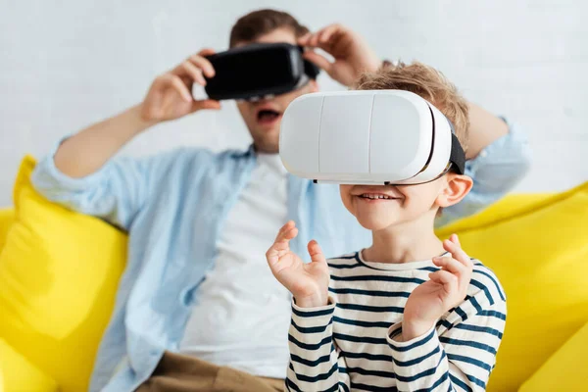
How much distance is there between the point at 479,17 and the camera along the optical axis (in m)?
1.70

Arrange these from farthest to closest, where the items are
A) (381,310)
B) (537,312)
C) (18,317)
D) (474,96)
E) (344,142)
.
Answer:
(474,96) → (18,317) → (537,312) → (381,310) → (344,142)

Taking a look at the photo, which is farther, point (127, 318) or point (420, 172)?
point (127, 318)

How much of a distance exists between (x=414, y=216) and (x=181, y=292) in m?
0.70

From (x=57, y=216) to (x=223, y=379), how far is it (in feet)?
1.87

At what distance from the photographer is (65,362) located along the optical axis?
132cm

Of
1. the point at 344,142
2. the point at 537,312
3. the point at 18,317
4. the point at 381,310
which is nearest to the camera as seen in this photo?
the point at 344,142

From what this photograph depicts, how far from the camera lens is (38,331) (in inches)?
52.3

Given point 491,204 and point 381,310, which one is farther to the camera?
point 491,204

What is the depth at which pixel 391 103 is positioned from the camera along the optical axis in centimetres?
66

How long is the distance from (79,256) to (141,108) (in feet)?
1.14

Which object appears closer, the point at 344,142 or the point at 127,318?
the point at 344,142

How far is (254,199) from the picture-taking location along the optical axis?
1.44 metres

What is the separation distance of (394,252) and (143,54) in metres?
1.29

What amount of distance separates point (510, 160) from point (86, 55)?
1.25m

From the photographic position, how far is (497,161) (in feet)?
4.19

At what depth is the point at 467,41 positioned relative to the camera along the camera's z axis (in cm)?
171

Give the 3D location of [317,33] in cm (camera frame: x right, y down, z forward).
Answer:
(5, -34, 136)

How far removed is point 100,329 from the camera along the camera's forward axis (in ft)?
4.52

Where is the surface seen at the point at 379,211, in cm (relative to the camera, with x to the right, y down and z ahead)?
(10, 2, 76)

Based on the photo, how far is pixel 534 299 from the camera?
1.14 meters

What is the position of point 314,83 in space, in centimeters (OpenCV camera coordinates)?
(5, -25, 146)

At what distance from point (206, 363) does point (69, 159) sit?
551 mm
